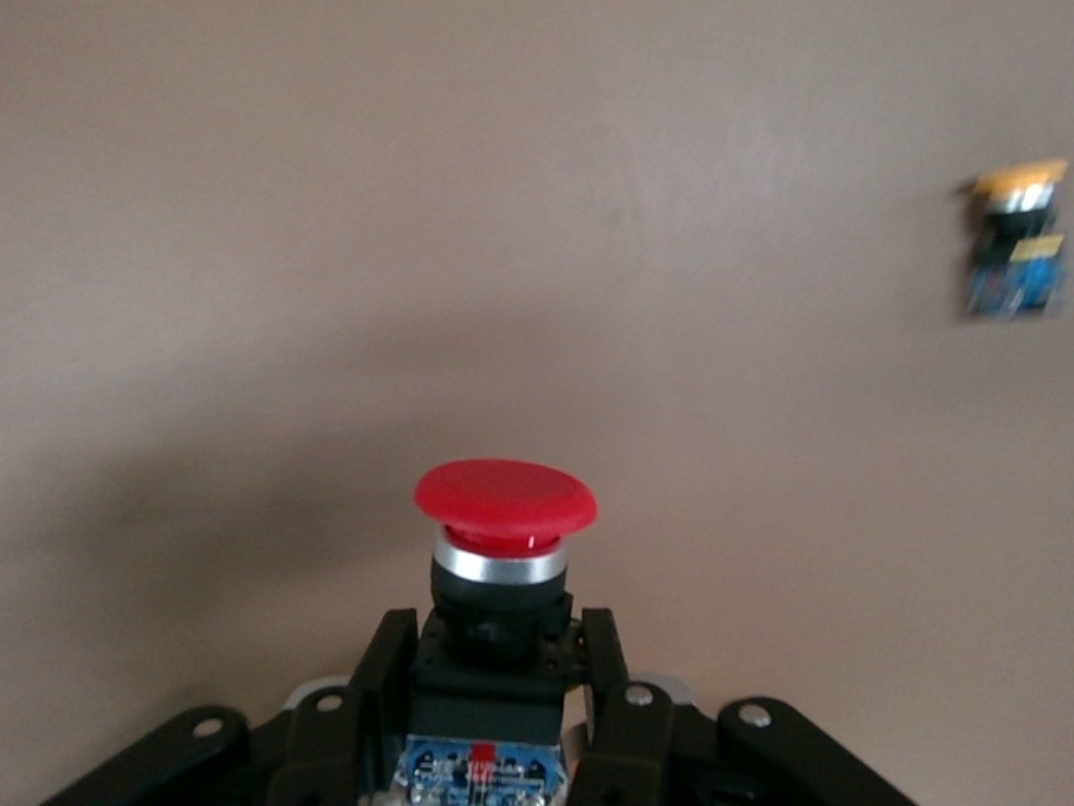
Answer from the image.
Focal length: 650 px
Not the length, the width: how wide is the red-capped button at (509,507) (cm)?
approx. 3.8 cm
